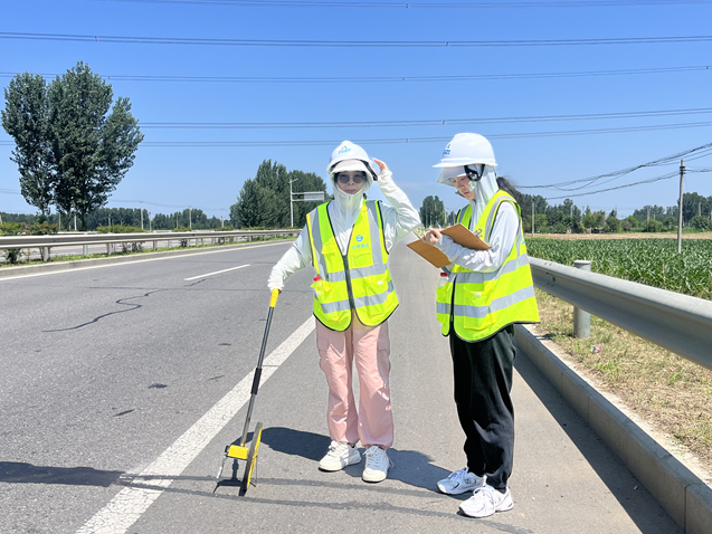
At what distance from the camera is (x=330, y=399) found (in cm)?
382

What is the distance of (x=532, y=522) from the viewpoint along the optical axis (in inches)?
122

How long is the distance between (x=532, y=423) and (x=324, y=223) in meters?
2.20

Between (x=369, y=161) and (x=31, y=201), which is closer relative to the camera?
(x=369, y=161)

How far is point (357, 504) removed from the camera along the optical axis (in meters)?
3.27

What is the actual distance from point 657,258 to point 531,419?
37.7ft

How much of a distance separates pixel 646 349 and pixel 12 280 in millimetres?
12219

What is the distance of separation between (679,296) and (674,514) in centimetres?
125

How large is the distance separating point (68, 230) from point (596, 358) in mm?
44207

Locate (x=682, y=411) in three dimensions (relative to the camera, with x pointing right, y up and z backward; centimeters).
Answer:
(215, -95, -414)

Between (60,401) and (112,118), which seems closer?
(60,401)

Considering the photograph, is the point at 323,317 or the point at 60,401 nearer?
the point at 323,317

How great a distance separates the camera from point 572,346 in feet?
20.3

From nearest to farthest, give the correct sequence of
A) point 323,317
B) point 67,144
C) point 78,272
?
1. point 323,317
2. point 78,272
3. point 67,144

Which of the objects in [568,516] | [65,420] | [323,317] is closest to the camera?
[568,516]

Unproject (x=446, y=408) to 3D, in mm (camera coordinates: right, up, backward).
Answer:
(722, -1128, -4970)

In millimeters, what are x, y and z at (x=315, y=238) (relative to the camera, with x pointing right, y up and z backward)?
(-249, 177, -3786)

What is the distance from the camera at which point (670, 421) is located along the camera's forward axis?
12.9ft

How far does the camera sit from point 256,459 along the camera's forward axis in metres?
3.52

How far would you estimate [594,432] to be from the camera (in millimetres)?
4363

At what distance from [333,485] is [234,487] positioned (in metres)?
0.56

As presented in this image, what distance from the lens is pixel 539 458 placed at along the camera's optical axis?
3.90m

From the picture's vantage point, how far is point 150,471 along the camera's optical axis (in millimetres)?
3562
